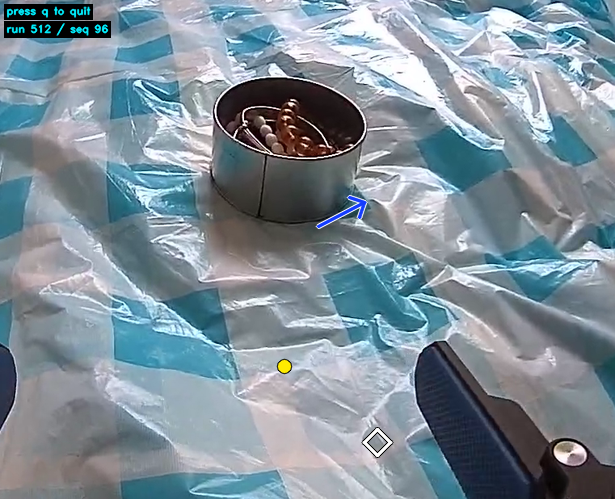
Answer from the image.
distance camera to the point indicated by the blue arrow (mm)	320
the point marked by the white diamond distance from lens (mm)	194
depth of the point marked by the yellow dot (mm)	225
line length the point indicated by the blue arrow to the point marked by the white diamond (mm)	167
